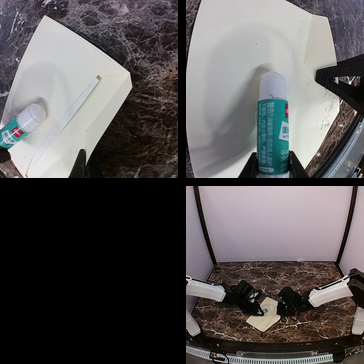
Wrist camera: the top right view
* **the green-and-white glue stick at [274, 122] depth value (mm):** 80
* **the spot at pixel [308, 72] camera depth (mm):** 138
* **the spot at pixel [194, 31] range from camera (mm):** 70
* **the green-and-white glue stick at [274, 122] ↔ the spot at pixel [301, 45] distance (mm):** 89
* **closer: the spot at pixel [301, 45] or the spot at pixel [202, 81]:** spot at pixel [202, 81]
* **the spot at pixel [253, 139] distance to camera (mm):** 109
* **farther from lens, the spot at pixel [248, 36] or the spot at pixel [352, 79]:** spot at pixel [352, 79]
